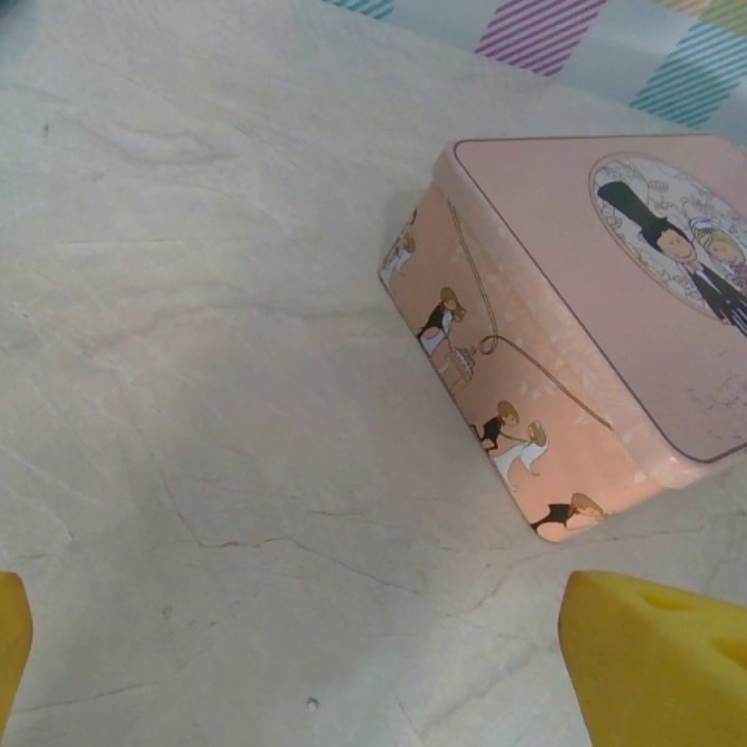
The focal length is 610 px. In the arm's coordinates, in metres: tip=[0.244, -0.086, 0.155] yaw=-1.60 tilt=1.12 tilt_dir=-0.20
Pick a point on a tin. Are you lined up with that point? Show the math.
Tin: at (612, 263)
Going straight down, the gripper lands at: (160, 723)
Gap right in the picture ≈ 0.163 m
Gap up in the picture ≈ 0.171 m
Picture right, in the arm's axes = (cos(yaw), sin(yaw)) = (cos(-1.60), sin(-1.60)) = (-0.029, -1.000)
Picture up, in the arm's axes = (-sin(yaw), cos(yaw)) = (1.000, -0.029)
Move = gap right · picture right + gap up · picture up = 0.163 · (-0.029, -1.000) + 0.171 · (1.000, -0.029) = (0.166, -0.168) m
New position = tip + move = (0.244, -0.086) + (0.166, -0.168) = (0.410, -0.254) m
Length of the move = √(0.166² + (-0.168)²) = 0.236 m
Lined up (within 0.02 m)? 0.236 ≥ 0.02, so no
